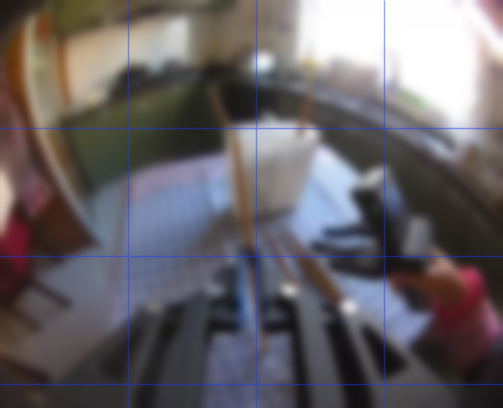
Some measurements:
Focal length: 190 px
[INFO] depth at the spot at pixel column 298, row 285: 10.5 in
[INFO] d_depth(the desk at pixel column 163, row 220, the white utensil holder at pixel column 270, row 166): 2.5 in
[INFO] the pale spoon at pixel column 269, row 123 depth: 11.7 in
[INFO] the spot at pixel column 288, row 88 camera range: 37.6 in
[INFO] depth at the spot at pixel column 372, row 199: 6.4 in
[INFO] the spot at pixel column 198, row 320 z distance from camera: 2.4 in
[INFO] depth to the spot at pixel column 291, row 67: 53.6 in
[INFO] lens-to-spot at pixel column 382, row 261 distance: 6.6 in
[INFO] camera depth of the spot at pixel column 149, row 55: 52.1 in
